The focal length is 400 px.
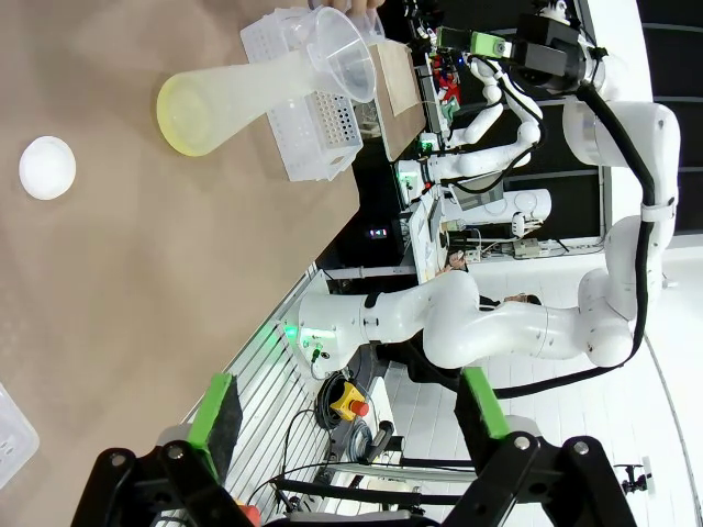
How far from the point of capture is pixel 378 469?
2.875 ft

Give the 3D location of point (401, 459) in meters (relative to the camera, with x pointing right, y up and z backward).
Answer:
(0.183, -0.677, -1.308)

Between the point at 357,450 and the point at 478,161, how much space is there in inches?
51.91

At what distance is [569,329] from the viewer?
0.662 meters

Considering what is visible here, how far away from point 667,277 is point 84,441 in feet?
15.328

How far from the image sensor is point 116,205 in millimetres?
331

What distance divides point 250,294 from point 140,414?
231 mm

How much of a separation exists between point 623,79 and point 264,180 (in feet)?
1.798

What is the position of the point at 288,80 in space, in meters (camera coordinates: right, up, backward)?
(-0.061, 0.186, -0.357)

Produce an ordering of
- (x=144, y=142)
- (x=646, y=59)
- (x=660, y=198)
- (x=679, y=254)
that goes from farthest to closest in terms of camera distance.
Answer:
(x=679, y=254), (x=646, y=59), (x=660, y=198), (x=144, y=142)

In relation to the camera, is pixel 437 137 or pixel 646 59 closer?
pixel 437 137

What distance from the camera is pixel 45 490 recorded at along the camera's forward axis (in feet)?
0.710

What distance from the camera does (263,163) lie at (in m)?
0.577

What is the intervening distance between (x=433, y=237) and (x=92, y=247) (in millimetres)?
2157

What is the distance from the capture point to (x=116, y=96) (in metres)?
0.325

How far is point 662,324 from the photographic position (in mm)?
2798

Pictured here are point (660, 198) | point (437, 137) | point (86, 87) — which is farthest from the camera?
point (437, 137)

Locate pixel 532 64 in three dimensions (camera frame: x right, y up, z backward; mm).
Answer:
(181, 206, -330)

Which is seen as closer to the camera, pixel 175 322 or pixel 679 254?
pixel 175 322

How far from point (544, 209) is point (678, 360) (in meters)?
2.325

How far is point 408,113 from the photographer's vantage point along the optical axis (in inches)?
84.14

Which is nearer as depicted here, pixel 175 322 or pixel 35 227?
pixel 35 227

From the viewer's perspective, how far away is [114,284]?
32.4 cm
